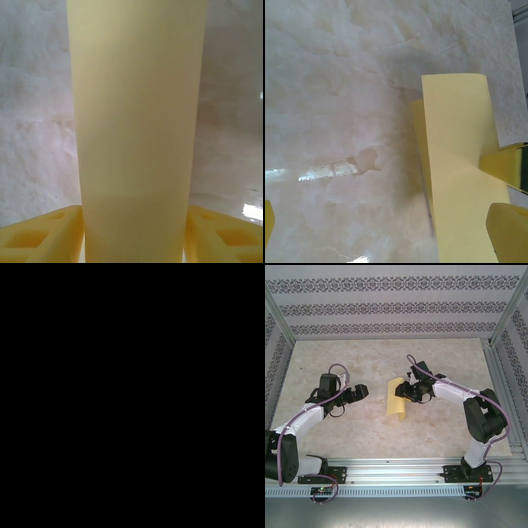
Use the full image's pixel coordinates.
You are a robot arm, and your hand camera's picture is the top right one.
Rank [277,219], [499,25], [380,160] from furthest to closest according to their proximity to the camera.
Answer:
[499,25] > [380,160] > [277,219]

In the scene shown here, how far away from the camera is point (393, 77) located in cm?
27.8

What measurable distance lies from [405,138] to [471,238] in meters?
0.13

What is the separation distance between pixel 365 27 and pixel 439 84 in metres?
0.12

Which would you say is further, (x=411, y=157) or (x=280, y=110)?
(x=411, y=157)

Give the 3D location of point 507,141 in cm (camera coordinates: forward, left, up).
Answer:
(51.8, -25.7, -2.4)

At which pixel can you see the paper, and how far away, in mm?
[462, 164], 203 mm

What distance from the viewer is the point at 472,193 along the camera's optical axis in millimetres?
203

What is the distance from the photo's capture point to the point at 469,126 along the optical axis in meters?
0.21

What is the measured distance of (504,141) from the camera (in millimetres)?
502

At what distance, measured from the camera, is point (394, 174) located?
0.842ft

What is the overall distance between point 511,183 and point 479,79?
0.10 metres

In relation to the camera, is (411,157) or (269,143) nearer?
(269,143)

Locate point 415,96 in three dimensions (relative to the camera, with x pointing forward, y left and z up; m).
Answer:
(0.304, -0.026, 0.049)

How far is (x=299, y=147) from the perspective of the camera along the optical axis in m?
0.18

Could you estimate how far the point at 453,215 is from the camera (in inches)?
7.64

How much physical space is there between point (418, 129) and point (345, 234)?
0.16 m

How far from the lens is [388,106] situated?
0.869 ft
